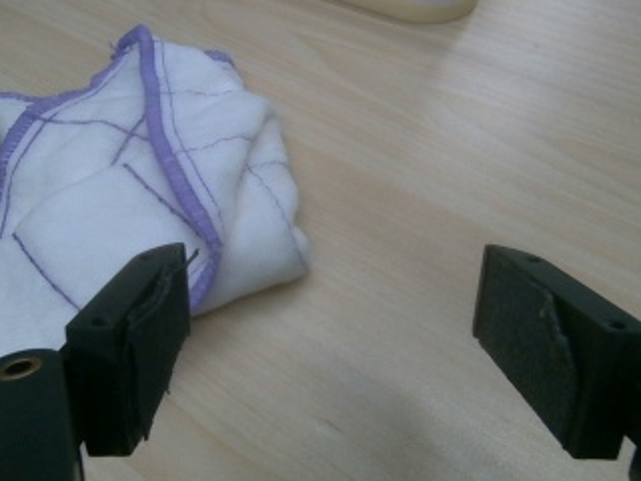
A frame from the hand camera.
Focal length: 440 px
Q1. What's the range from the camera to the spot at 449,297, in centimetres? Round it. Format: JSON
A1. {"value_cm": 16}

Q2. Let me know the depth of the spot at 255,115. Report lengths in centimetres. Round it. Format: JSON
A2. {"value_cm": 18}

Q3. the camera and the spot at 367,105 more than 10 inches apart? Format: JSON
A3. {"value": false}

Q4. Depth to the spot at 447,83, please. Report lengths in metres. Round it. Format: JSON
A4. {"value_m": 0.22}

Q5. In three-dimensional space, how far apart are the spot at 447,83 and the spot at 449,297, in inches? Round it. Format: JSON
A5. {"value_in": 5}

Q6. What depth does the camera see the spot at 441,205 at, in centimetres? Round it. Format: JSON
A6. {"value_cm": 18}

